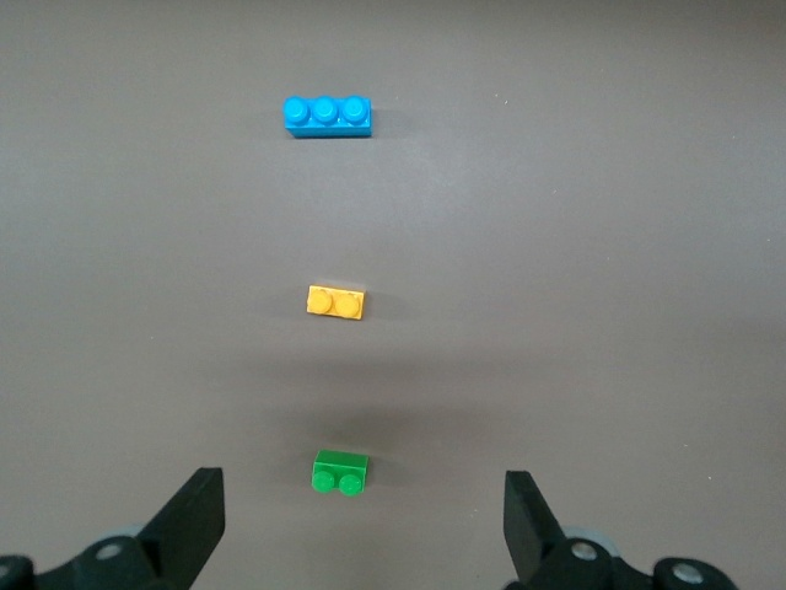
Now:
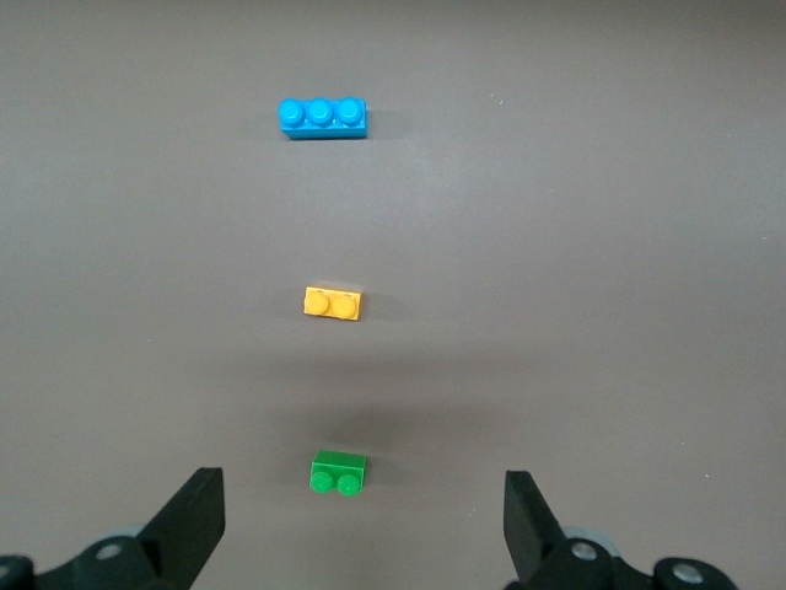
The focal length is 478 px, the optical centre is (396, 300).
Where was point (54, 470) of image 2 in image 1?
[54, 468]
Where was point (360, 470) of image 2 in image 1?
[362, 470]
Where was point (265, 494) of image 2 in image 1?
[267, 494]
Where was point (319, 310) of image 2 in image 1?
[323, 309]
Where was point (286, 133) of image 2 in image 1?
[291, 131]
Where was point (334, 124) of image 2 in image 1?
[339, 123]
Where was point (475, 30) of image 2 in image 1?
[481, 29]
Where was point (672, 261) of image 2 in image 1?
[676, 262]
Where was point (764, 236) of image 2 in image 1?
[768, 238]
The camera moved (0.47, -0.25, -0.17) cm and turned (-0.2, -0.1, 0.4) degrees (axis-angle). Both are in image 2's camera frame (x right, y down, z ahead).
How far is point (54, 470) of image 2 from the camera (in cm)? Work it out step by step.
Match in image 1: (54, 468)
Lens distortion: small
Without the rotation = (54, 468) rotated by (0.2, 0.1, -0.4) degrees = (57, 468)
Parallax in x = 57 - 54 = 3 px, too small to triangulate
Depth ≈ 60.7 cm
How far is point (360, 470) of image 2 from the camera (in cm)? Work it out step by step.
Match in image 1: (362, 470)
Lens distortion: small
Without the rotation = (362, 470) rotated by (0.2, 0.1, -0.4) degrees = (364, 468)
Parallax in x = 364 - 360 = 4 px, too small to triangulate
Depth ≈ 56.9 cm
